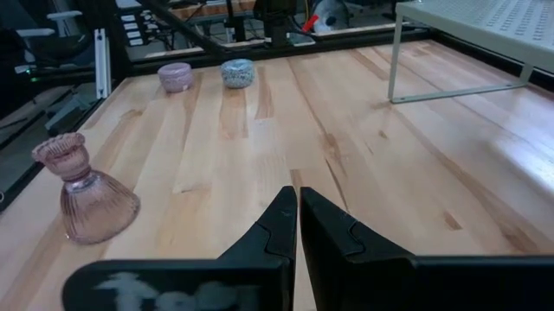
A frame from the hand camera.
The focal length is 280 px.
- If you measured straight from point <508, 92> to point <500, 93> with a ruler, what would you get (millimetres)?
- 12 mm
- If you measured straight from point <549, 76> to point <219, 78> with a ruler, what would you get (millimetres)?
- 553 mm
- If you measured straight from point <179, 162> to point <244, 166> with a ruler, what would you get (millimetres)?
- 85 mm
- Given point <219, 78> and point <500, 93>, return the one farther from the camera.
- point <219, 78>
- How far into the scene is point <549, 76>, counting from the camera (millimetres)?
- 421 mm
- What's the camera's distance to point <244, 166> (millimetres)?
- 332 mm
